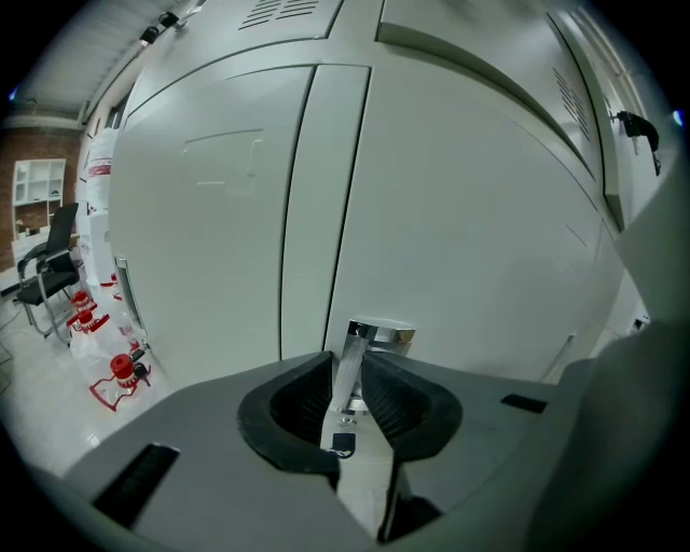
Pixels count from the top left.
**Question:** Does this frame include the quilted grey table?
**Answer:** No.

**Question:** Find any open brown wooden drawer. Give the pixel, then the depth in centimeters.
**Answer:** I don't see the open brown wooden drawer anywhere in the frame.

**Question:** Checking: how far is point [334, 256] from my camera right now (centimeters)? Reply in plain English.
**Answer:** 9.7 centimeters, roughly.

